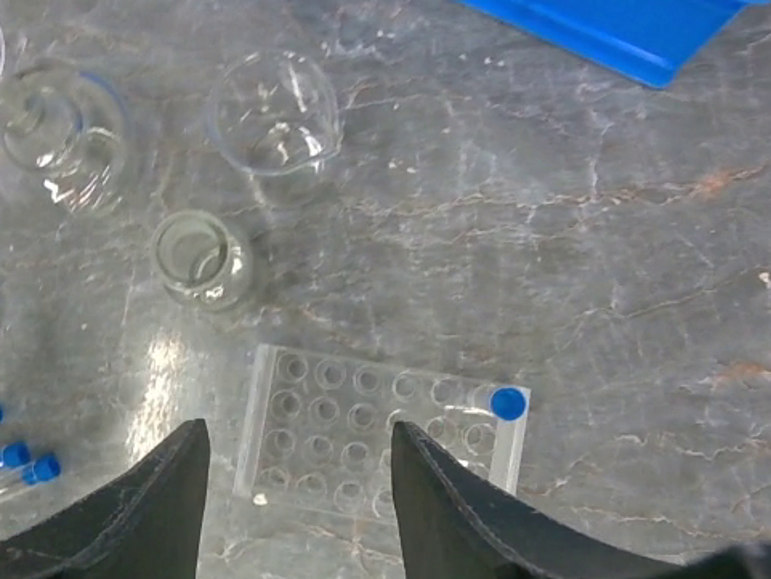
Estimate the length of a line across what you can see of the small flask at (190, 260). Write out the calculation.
Real span: about 4.5 cm
Endpoints: (154, 260), (254, 260)
Apparent span = 254 - 154 = 100 px
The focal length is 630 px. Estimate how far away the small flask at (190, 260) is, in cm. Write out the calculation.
Distance from the camera = focal length * real span / apparent span = 630 * 4.5 / 100 = 28.4 cm
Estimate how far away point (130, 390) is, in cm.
34.3
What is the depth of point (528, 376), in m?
0.328
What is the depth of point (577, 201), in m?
0.331
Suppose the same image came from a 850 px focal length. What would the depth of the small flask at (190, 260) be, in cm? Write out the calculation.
Distance from the camera = focal length * real span / apparent span = 850 * 4.5 / 100 = 38.2 cm
